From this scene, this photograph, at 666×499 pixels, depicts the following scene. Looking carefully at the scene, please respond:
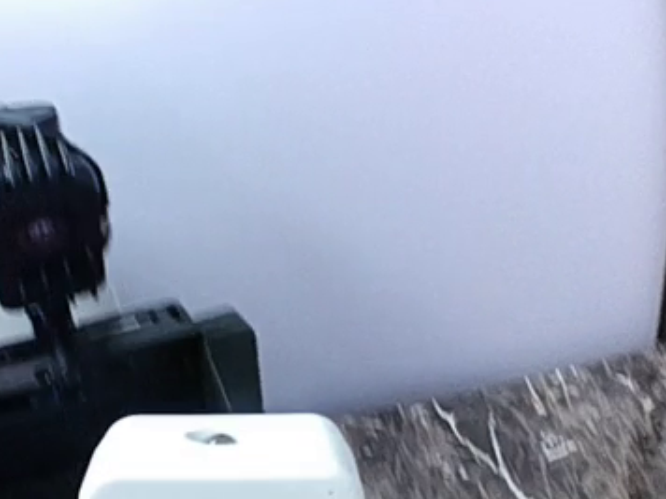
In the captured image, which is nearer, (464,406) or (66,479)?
(66,479)

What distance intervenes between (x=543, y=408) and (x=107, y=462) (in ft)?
2.252

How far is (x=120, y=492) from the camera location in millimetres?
69

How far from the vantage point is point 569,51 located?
2.211ft

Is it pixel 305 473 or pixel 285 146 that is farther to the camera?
pixel 285 146

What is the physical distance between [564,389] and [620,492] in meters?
0.177

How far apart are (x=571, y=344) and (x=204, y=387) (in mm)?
690

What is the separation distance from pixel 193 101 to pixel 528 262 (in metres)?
0.427

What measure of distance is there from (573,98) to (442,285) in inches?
10.44

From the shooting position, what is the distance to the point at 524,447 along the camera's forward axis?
629 mm

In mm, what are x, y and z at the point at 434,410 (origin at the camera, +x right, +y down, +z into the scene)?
(118, 179, 706)

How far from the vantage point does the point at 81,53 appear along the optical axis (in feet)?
1.876

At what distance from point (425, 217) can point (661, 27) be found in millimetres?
384

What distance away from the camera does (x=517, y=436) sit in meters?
0.647

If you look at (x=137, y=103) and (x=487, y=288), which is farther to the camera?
(x=487, y=288)

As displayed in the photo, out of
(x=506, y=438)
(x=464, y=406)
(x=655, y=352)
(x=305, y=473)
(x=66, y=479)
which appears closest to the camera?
(x=305, y=473)

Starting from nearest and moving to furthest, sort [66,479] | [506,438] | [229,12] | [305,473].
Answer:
1. [305,473]
2. [66,479]
3. [229,12]
4. [506,438]

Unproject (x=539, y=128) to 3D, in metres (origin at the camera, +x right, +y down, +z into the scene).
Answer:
(0.237, -0.137, 0.697)

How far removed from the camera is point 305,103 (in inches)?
24.98

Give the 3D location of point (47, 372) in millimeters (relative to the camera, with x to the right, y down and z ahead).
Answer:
(-97, 42, 200)

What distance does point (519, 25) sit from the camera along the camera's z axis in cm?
65.2

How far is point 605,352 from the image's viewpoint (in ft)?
2.702

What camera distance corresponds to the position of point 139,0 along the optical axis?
56.6 centimetres
